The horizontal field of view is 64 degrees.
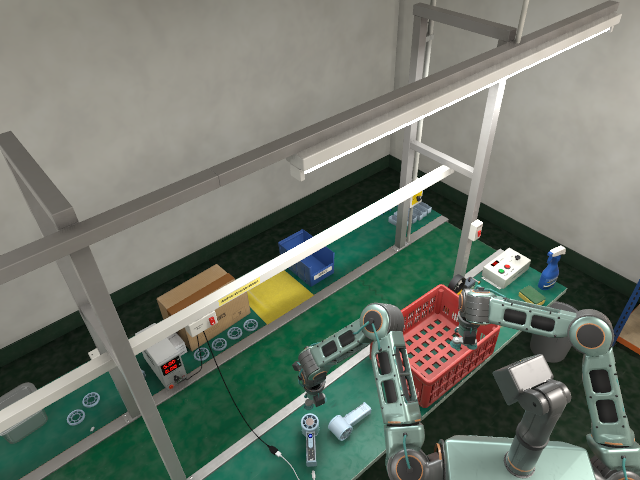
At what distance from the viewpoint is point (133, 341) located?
1.417m

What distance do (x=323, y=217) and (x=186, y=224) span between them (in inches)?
42.98

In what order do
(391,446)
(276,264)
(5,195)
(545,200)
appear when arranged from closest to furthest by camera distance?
(391,446), (276,264), (5,195), (545,200)

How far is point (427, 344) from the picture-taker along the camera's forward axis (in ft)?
6.848

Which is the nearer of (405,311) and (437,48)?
(405,311)

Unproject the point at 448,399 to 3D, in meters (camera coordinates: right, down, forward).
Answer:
(0.684, 0.849, 2.739)

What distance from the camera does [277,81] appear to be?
329.5cm

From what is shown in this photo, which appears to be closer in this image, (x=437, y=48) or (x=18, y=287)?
(x=18, y=287)

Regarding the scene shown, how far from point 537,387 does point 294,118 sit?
111.62 inches

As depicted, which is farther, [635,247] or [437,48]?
[437,48]

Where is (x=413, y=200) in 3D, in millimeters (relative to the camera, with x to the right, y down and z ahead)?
(431, -182, 2375)

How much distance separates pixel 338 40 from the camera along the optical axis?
3461 mm

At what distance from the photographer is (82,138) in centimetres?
266.0

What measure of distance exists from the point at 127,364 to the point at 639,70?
110.37 inches

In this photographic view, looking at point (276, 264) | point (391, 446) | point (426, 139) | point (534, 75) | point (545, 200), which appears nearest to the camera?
point (391, 446)

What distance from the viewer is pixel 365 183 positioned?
432.8cm

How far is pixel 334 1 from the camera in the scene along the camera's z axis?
3283mm

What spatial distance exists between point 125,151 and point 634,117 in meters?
2.778

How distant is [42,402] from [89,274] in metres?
0.487

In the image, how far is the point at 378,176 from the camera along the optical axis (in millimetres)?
4404

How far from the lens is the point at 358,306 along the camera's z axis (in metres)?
2.256

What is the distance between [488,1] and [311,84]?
1.209 metres

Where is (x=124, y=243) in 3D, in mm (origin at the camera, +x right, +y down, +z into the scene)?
(-1191, 21, 3136)
